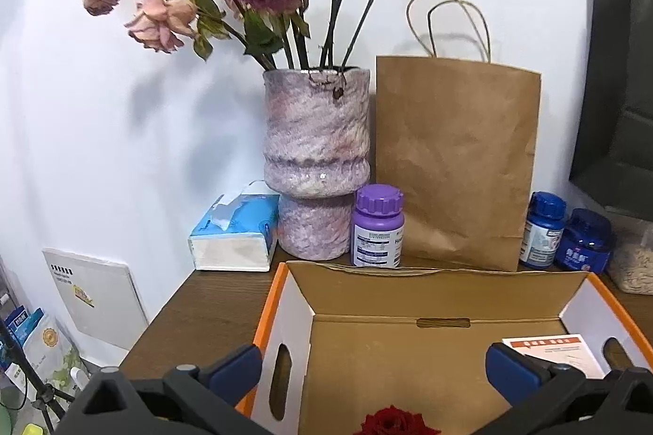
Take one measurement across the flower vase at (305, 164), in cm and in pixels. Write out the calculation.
Actual span ~ 12.6 cm
Edge pixels: (265, 164), (368, 164)
Span in pixels = 368 - 265 = 103 px
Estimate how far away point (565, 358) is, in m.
0.291
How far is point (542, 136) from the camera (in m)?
0.442
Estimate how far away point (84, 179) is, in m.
0.567
